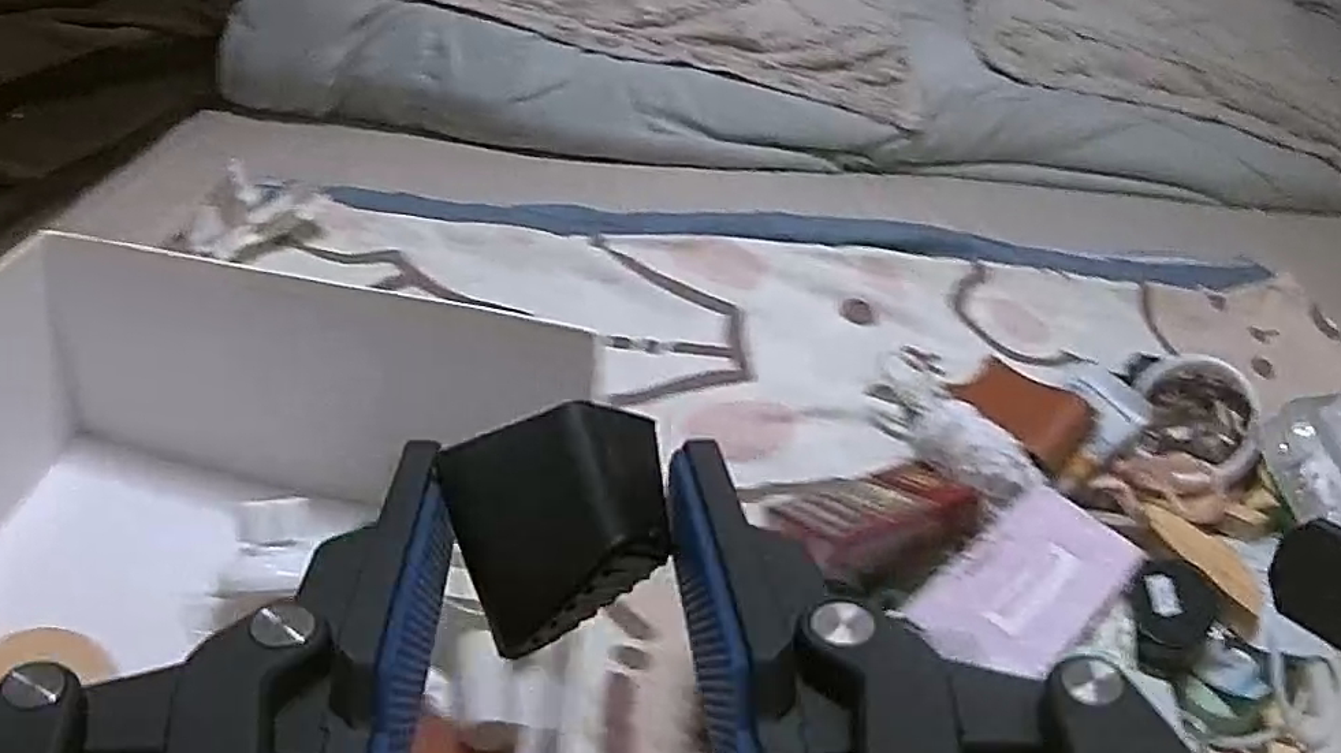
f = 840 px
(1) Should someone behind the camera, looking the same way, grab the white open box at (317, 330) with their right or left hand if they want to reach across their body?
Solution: right
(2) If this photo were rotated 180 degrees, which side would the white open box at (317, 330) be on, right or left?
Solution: right
